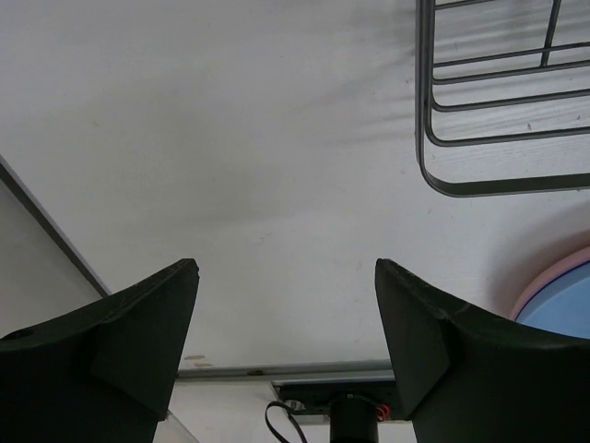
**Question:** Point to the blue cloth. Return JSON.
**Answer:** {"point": null}

**Question:** Point to the pink plate, then give the depth in centimetres. Return JSON.
**Answer:** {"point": [539, 281], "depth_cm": 30.6}

